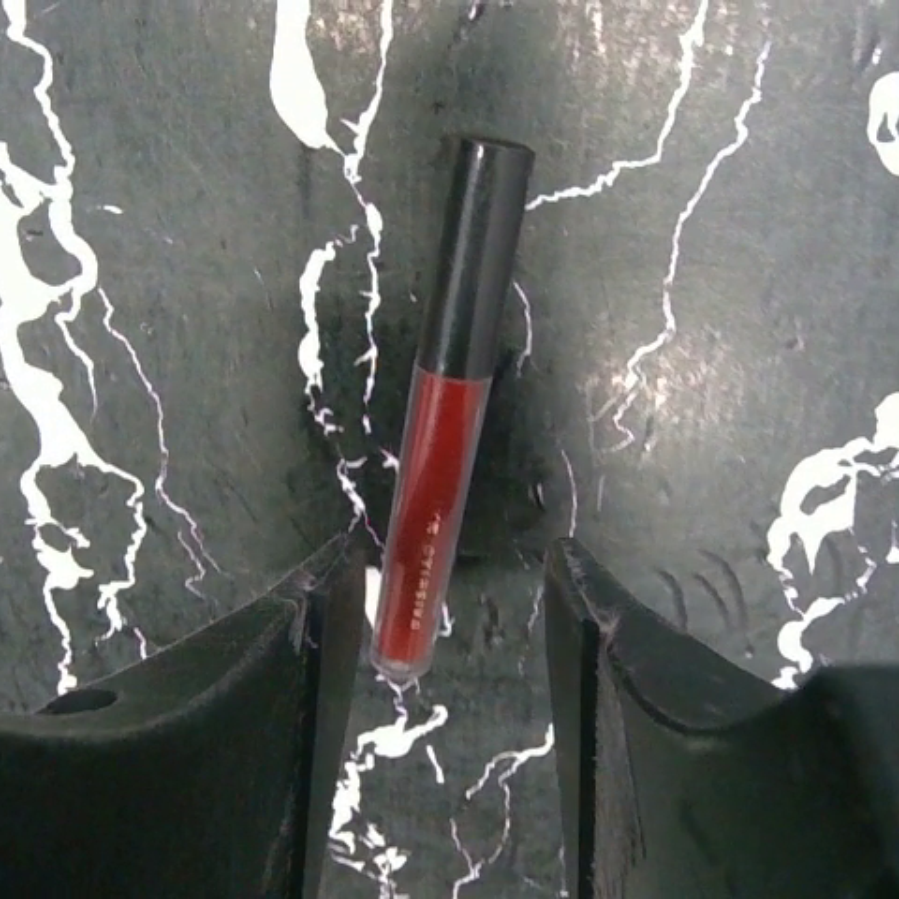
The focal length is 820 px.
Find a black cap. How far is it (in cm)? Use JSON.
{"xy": [487, 195], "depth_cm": 12.9}
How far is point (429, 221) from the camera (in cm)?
14.0
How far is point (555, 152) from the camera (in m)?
0.14
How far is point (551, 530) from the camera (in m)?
0.17
